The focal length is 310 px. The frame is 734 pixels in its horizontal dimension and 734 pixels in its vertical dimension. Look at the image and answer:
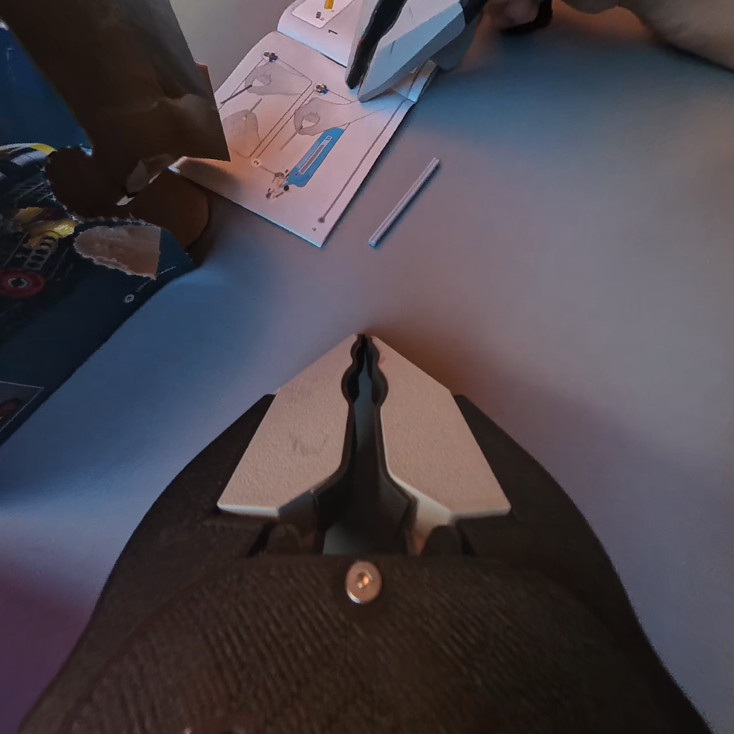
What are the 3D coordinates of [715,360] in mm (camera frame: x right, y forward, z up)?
(194, 172, 4)

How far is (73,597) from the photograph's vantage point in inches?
4.65

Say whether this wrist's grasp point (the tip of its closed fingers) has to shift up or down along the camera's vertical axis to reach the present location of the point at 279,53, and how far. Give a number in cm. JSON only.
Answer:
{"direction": "up", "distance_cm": 18.2}

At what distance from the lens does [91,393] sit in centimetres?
13.6

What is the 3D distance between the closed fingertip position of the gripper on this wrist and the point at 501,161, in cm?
14.6

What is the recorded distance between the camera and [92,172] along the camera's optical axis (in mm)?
133

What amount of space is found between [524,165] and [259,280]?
17.8 cm

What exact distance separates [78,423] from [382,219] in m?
0.176

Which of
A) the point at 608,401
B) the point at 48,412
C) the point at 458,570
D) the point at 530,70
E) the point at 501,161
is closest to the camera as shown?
the point at 458,570

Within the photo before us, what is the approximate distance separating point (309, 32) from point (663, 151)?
0.806 feet

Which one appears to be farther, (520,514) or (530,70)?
(530,70)

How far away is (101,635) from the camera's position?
0.047m

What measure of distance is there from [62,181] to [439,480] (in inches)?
6.58

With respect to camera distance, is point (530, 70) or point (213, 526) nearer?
point (213, 526)

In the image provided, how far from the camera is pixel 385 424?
0.279 ft

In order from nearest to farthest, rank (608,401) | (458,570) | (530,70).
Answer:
(458,570) → (608,401) → (530,70)

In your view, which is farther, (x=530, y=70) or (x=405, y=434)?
(x=530, y=70)

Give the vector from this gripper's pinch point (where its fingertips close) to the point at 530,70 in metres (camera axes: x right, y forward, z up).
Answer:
(0.113, 0.061, 0.190)

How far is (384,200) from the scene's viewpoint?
0.579 feet

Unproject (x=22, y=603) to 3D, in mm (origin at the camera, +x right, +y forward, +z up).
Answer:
(-130, 116, -89)

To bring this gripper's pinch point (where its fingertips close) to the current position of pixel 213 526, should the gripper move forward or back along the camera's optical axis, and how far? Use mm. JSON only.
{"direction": "back", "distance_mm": 91}

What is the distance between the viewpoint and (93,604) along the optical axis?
11.8 centimetres

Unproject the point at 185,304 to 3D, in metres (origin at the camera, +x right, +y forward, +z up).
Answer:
(-0.089, 0.150, 0.031)

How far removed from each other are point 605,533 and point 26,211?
0.246 metres

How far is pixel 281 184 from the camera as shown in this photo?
17.2 centimetres

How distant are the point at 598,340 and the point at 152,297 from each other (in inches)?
9.13

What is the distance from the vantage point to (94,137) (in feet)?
0.413
